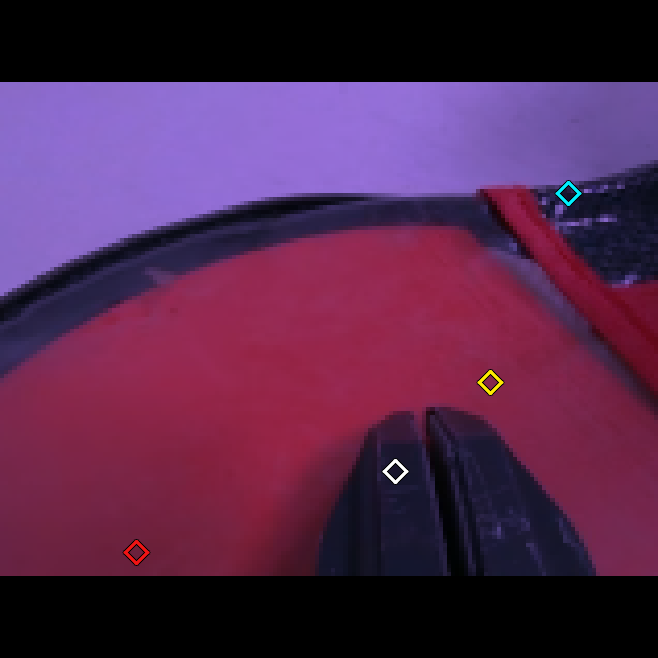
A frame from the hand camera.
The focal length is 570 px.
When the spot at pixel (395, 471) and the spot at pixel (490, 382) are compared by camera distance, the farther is the spot at pixel (490, 382).
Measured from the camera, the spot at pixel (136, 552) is 9 cm away.
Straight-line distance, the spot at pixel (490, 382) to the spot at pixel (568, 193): 6 cm.
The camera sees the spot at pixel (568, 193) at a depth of 15 cm.
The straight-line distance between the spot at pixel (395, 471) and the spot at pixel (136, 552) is 5 cm.
